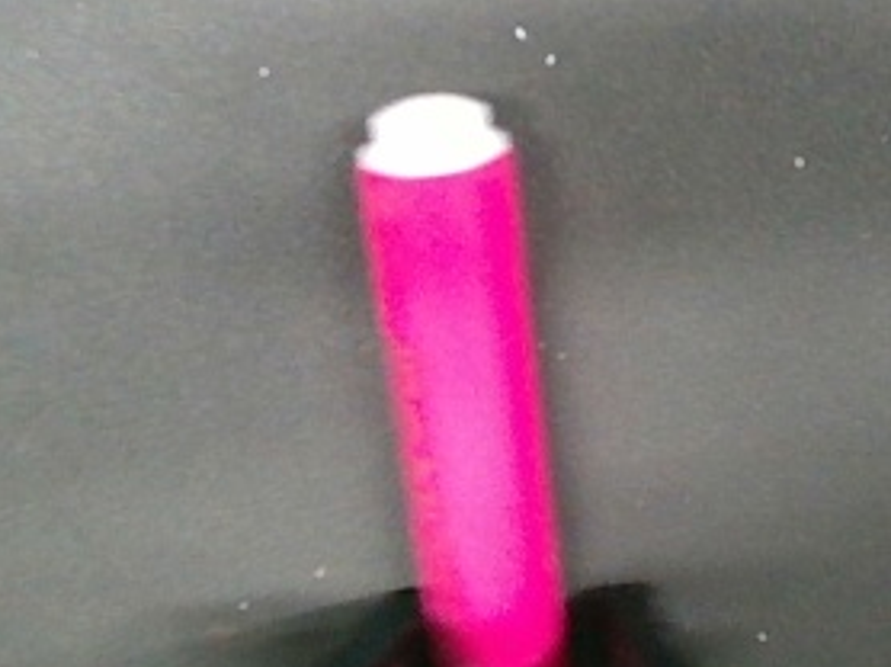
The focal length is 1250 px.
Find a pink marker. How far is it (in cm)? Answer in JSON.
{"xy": [437, 171], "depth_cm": 11.6}
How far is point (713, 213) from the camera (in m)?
0.135
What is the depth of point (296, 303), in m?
0.136
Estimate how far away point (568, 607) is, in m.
0.148
